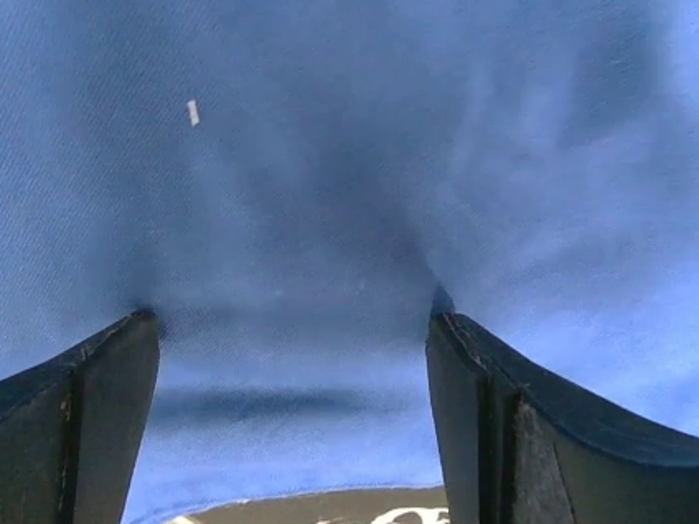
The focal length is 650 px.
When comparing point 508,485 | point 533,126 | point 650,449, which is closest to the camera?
point 650,449

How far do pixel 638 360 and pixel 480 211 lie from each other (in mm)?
61

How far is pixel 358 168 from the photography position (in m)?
0.120

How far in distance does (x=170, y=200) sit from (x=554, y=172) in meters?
0.073

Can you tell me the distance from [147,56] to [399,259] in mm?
63

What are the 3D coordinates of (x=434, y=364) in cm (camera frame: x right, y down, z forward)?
(1.8, 2.2, 14.3)

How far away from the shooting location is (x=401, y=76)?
0.352 feet

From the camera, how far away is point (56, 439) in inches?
3.51

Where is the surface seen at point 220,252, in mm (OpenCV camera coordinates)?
(-27, -2, 135)

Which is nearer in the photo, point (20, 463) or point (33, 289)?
point (20, 463)

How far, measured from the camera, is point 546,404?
8.9 centimetres

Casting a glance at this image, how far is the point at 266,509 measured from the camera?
9.40 inches

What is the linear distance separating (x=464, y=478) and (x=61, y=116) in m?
0.097

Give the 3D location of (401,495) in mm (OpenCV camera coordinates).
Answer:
(18, 82, 229)

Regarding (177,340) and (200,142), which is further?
(177,340)

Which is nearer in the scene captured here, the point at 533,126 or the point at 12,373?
the point at 533,126

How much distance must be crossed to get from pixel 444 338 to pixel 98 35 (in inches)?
3.33

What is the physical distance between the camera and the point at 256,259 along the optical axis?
0.136m

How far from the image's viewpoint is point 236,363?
15.7cm

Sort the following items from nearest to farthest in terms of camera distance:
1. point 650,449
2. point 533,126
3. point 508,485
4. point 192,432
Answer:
point 650,449 < point 508,485 < point 533,126 < point 192,432

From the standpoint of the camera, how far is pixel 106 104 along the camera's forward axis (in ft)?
0.366

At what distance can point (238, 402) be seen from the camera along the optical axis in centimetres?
16.9

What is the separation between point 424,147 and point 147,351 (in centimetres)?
7.2
